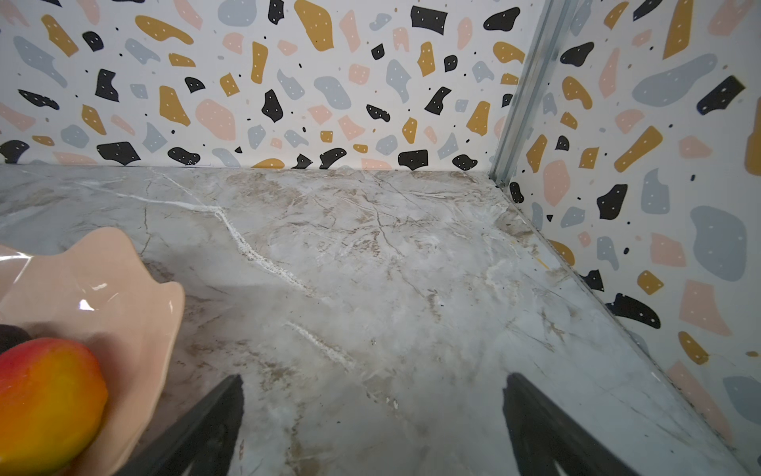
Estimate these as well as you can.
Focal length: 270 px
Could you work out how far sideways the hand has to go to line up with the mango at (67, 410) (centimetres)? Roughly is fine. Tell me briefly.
About 15cm to the left, I think.
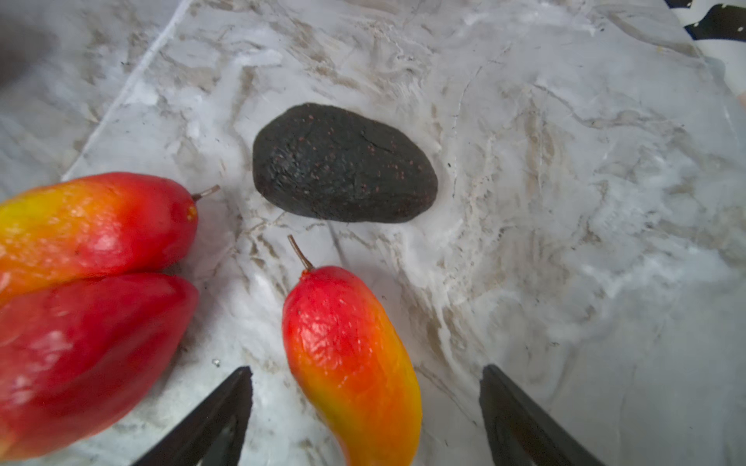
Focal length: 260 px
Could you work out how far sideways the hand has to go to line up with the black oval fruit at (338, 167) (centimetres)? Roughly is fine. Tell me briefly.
About 1cm to the left, I think.
